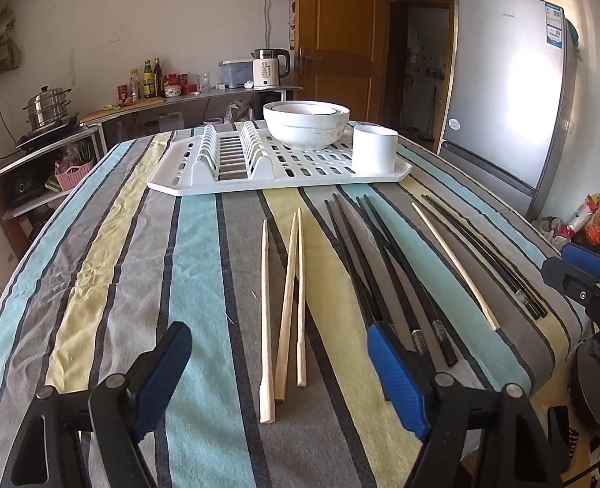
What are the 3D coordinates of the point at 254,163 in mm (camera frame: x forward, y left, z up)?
(362, 62, 112)

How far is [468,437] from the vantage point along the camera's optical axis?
11.1cm

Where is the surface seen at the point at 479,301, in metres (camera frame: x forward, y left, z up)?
(0.204, -0.164, -0.050)

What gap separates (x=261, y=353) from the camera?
0.530 ft

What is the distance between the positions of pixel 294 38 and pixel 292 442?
1.804 m

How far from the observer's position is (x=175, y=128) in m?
1.421

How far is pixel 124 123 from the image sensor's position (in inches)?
48.28

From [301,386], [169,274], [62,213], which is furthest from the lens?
[62,213]

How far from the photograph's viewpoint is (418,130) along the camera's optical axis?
11.388 feet

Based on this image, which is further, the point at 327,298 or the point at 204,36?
the point at 204,36

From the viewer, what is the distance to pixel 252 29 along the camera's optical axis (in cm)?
140.5

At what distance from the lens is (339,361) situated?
0.526ft

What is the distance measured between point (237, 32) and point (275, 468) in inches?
79.62

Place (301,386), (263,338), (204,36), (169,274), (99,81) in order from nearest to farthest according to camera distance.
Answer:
1. (301,386)
2. (263,338)
3. (169,274)
4. (99,81)
5. (204,36)

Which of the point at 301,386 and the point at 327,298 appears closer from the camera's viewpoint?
the point at 301,386

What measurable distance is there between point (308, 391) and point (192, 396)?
6.8 cm

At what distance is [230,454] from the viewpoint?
10.6 cm

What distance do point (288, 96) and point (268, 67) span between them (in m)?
0.269

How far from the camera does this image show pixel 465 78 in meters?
0.810

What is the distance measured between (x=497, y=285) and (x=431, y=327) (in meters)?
0.116

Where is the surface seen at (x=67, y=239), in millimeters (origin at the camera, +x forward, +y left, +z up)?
(240, 280, 8)

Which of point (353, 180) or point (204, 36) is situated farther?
point (204, 36)

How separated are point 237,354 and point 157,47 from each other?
182.8cm
